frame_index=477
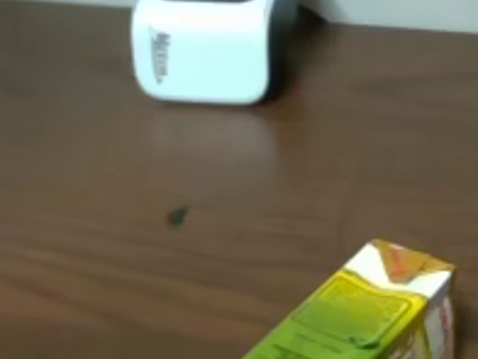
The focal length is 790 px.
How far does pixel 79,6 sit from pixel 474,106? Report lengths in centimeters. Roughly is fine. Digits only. 36
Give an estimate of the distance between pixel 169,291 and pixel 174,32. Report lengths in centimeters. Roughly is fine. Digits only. 19
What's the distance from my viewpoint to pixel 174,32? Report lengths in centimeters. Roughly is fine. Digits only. 50
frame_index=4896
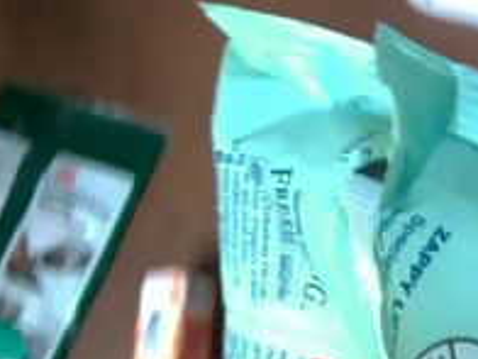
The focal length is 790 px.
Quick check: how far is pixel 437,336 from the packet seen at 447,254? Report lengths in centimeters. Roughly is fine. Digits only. 1
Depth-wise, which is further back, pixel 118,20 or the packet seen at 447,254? pixel 118,20
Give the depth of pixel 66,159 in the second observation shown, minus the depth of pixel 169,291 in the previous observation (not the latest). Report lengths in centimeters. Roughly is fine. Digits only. 21
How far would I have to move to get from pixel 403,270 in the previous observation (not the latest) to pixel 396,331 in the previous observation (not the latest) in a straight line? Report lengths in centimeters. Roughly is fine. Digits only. 3
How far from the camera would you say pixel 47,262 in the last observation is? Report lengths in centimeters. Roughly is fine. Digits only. 56
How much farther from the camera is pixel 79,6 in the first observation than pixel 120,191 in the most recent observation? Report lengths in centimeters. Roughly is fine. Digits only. 13
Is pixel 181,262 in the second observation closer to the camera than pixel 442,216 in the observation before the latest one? no
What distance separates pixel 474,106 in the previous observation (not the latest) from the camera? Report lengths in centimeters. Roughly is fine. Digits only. 49
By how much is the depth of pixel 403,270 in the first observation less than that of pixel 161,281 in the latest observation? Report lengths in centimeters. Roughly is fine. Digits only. 20
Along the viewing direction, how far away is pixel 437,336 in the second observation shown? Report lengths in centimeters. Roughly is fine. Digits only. 8
